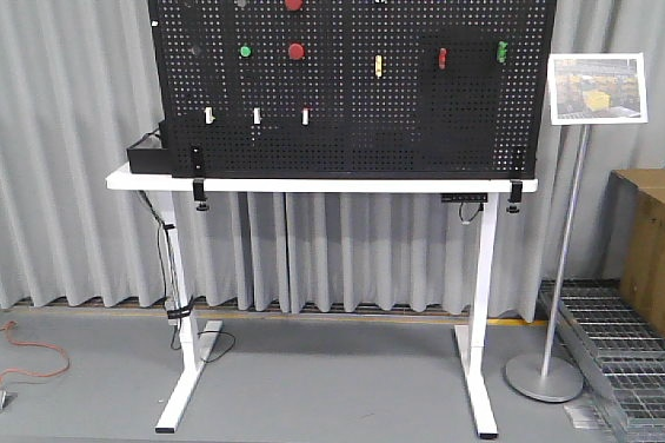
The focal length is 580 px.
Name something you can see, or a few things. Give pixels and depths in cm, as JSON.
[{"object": "black perforated pegboard panel", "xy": [245, 88], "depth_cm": 149.1}, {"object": "lower red push button", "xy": [297, 51], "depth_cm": 142.9}, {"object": "photo sign board", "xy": [598, 88], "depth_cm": 171.5}, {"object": "silver sign stand", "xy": [537, 377], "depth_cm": 216.6}, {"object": "grey curtain", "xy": [65, 85], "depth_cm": 222.6}]
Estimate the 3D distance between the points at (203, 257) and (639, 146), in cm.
186.8
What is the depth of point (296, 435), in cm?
190.1
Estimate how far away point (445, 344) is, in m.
2.378
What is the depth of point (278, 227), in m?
2.438
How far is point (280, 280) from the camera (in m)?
2.518
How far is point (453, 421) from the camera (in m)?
1.964
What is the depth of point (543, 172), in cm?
223.3
